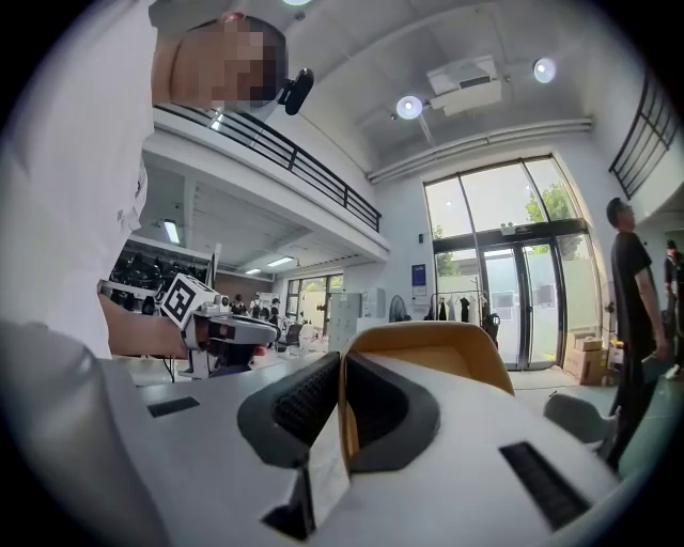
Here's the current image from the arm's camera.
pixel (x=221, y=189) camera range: 4.7 feet
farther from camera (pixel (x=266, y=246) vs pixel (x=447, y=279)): Pixel (x=266, y=246)
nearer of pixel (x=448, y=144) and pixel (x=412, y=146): Pixel (x=448, y=144)
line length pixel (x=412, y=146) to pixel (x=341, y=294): 14.1 feet
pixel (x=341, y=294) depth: 12.5 feet
